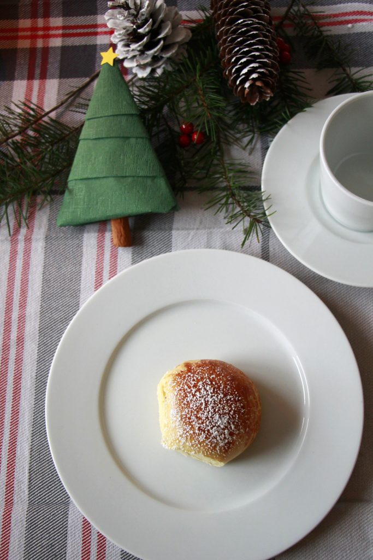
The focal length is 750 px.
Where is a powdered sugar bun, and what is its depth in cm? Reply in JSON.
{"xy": [208, 411], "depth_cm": 48.4}
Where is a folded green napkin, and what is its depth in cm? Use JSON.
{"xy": [114, 160], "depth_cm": 52.0}
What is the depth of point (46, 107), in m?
0.568
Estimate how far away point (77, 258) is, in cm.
54.9
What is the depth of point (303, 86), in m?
0.553
